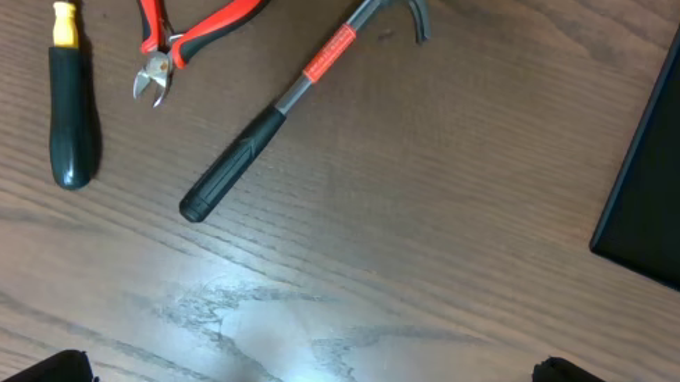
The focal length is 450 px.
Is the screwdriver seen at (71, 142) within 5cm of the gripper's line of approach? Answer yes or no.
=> No
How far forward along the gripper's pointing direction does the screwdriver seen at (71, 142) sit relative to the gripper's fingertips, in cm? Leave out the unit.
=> 16.7
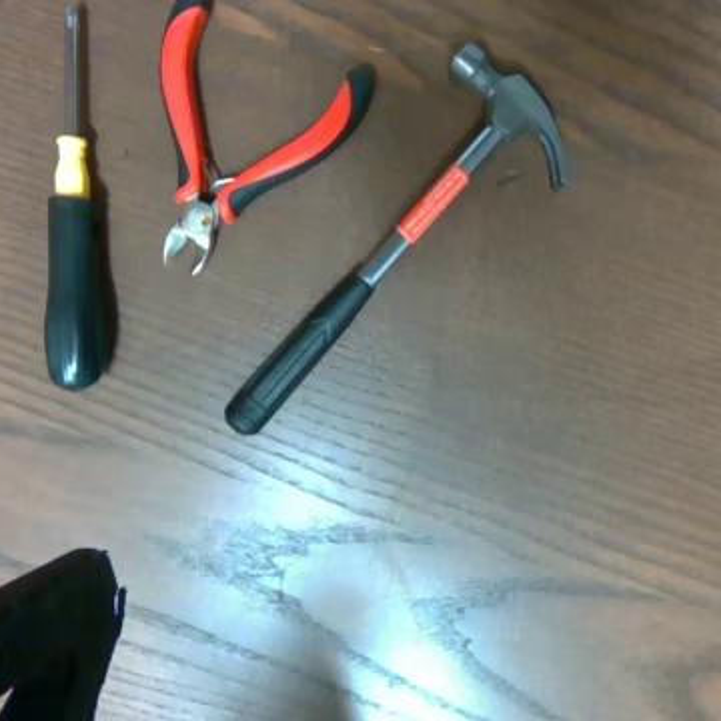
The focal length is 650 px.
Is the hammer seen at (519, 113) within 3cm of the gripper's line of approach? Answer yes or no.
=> No
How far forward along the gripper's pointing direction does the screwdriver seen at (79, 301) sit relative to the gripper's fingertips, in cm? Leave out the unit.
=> 16.7
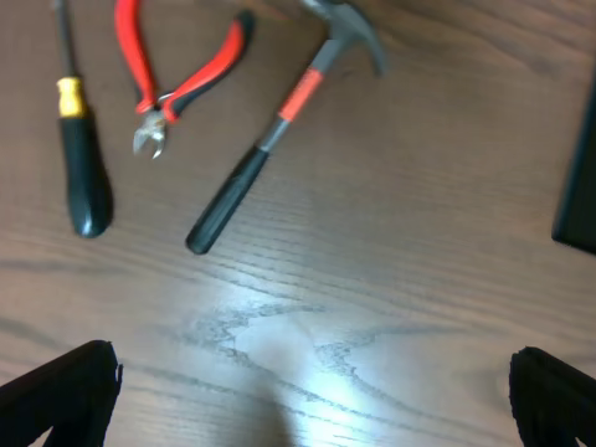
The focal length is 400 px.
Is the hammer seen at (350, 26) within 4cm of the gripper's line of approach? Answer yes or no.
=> No
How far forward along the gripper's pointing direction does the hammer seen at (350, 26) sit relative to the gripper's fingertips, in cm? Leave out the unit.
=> 20.4
